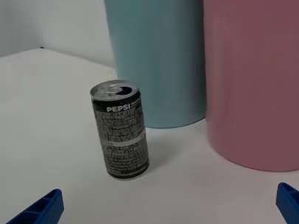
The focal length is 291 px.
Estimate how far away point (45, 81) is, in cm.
63.8
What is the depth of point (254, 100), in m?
0.289
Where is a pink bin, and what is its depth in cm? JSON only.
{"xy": [277, 53], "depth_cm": 25.7}
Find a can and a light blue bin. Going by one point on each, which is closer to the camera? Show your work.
Can: pixel (120, 131), depth ~ 29.9 cm
Light blue bin: pixel (152, 41), depth ~ 36.5 cm
Depths: 29.9 < 36.5
Closer to the camera: can
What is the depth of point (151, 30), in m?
0.358
